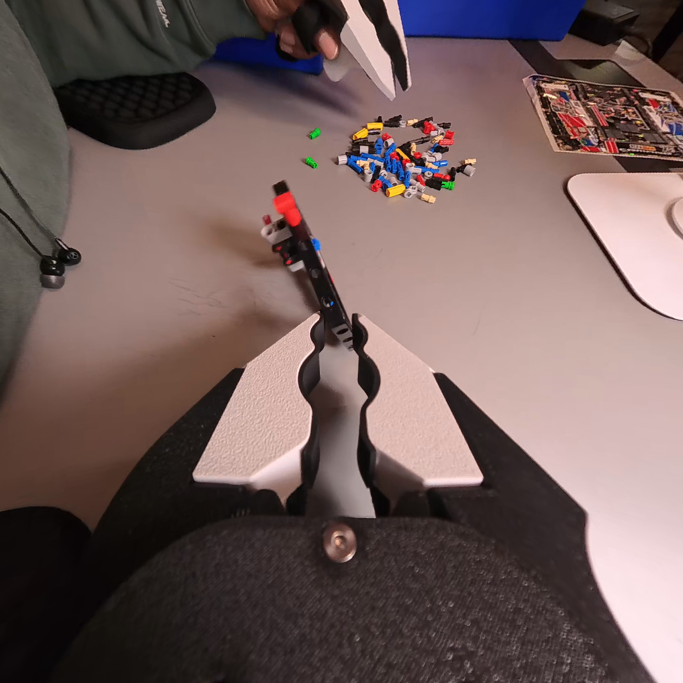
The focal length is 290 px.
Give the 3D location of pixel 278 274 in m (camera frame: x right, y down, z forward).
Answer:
(-0.047, -0.050, 0.214)

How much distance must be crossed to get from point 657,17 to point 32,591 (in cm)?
467.8

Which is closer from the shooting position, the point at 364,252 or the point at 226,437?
the point at 226,437

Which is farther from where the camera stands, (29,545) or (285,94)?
(285,94)

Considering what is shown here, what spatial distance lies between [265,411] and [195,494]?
0.025 m

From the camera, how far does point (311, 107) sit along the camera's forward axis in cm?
32.5

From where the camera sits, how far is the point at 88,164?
0.263m

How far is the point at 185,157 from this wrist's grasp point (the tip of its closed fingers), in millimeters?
251

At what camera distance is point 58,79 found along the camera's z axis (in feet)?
0.913

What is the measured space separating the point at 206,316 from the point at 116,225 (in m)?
0.122

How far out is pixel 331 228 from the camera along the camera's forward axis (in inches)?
9.39

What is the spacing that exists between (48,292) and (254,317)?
144mm

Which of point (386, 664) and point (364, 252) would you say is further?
point (364, 252)

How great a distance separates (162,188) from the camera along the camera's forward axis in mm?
253

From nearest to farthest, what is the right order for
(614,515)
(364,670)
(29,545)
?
(364,670)
(29,545)
(614,515)

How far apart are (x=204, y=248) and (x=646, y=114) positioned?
534 millimetres

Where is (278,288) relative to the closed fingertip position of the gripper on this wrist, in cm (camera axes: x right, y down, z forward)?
(-4.6, -2.4, 5.6)

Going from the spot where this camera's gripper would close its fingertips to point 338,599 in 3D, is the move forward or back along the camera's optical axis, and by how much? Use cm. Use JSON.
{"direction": "back", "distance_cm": 10.9}

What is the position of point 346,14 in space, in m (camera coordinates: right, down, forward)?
(0.004, -0.257, 0.225)

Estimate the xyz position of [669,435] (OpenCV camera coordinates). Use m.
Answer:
(0.194, 0.056, 0.170)

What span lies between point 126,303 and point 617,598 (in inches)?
12.55

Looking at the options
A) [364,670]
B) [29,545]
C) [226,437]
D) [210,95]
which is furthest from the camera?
[210,95]

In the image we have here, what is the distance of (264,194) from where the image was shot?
0.255 metres

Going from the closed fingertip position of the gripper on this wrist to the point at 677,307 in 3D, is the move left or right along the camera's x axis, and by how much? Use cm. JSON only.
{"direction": "right", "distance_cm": 24.7}

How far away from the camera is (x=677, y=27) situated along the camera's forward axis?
1.429m

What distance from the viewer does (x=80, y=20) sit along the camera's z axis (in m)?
0.246

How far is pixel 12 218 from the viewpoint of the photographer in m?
0.190
